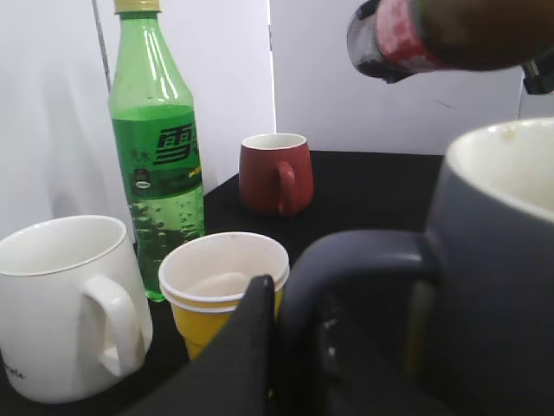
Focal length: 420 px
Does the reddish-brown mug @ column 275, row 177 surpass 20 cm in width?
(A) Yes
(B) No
B
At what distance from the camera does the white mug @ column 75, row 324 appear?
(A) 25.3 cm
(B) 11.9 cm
A
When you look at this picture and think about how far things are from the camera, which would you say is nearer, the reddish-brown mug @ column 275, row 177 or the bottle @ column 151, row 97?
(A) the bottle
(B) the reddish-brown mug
A
